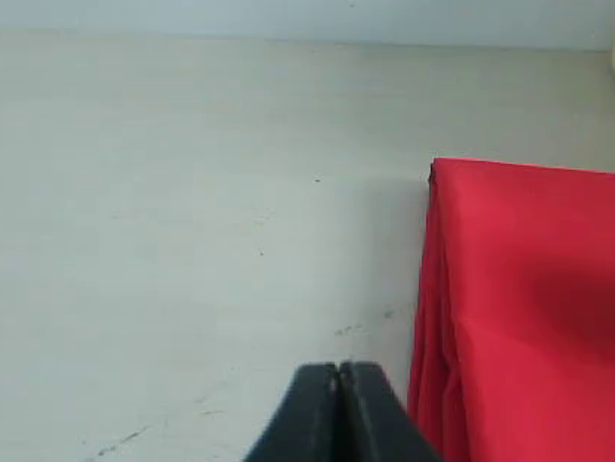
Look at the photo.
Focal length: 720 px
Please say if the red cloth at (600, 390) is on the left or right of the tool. right
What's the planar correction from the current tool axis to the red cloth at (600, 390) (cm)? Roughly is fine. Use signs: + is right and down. (12, 11)
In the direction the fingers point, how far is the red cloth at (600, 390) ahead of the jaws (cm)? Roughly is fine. 17
